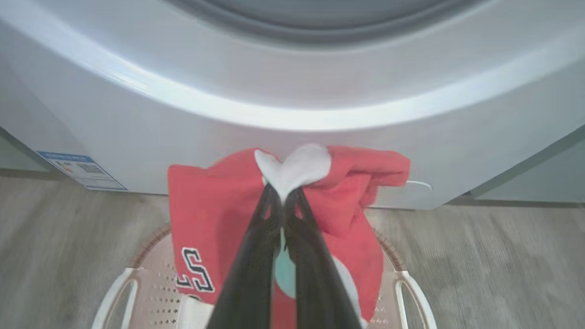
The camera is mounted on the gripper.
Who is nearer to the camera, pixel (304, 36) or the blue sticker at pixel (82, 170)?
pixel (304, 36)

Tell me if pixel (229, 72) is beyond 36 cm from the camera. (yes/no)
no

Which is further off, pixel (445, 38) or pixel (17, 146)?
pixel (17, 146)

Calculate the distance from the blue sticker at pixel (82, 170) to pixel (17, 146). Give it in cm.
7.7 cm

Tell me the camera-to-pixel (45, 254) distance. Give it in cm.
37.7 cm

